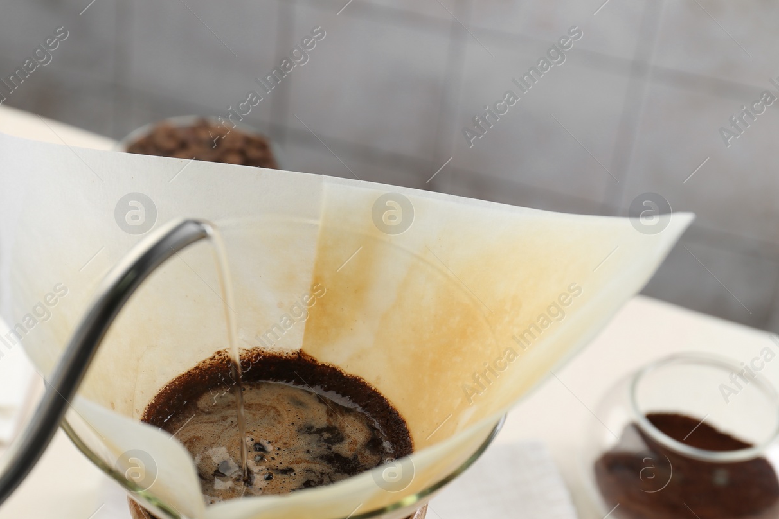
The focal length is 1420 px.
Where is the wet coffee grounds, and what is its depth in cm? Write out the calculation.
Location: (278, 424)
Endpoints: (144, 414), (410, 435)
Apparent size = √((410 − 144)² + (435 − 414)²) = 267 px
Physical size ≈ 7.2 cm
Depth = focal length × physical size ÷ apparent size = 1420 × 7.2 ÷ 267 = 38.3 cm
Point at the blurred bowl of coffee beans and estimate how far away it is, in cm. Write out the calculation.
Location: (201, 140)
Endpoints: (119, 140), (273, 147)
Apparent size = √((273 − 119)² + (147 − 140)²) = 154 px
Physical size ≈ 7.8 cm
Depth = focal length × physical size ÷ apparent size = 1420 × 7.8 ÷ 154 = 71.9 cm
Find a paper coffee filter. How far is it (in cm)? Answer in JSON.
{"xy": [290, 250], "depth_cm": 39.8}
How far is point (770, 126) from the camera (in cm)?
94.7
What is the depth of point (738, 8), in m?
0.907
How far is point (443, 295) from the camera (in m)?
0.388
